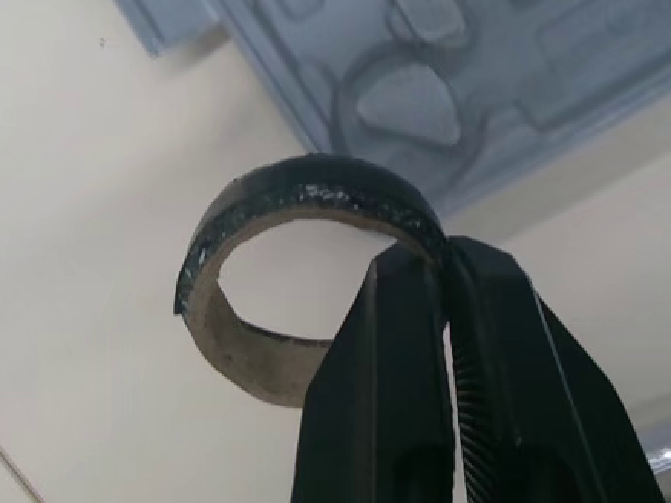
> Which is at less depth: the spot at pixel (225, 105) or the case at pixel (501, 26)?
case at pixel (501, 26)
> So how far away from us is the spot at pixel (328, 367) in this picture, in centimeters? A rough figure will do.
7
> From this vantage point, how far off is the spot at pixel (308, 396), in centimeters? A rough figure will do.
7
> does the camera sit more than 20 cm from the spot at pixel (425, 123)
no
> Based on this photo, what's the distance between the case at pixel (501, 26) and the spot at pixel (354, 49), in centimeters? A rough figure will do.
4
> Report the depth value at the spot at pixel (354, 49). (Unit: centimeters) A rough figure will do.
16
